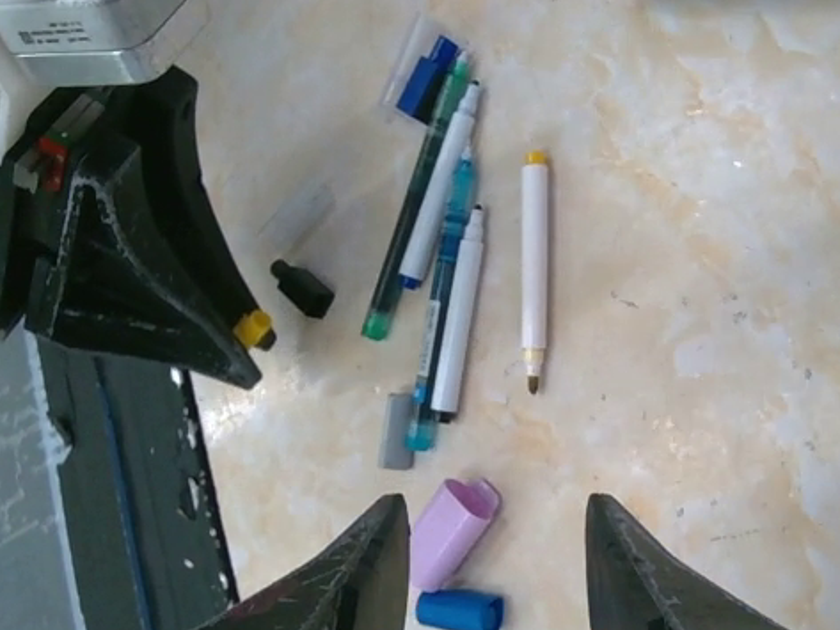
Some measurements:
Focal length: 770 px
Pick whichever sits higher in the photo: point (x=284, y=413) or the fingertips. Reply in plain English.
Point (x=284, y=413) is higher in the photo.
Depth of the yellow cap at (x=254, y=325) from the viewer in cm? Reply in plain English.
32.5cm, roughly.
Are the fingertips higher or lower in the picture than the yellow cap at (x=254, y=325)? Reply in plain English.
The fingertips are lower in the picture.
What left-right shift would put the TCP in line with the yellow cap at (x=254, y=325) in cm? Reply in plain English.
10.8cm to the left to line up with the yellow cap at (x=254, y=325).
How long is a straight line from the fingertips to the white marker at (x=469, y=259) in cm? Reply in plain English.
approx 16.6cm
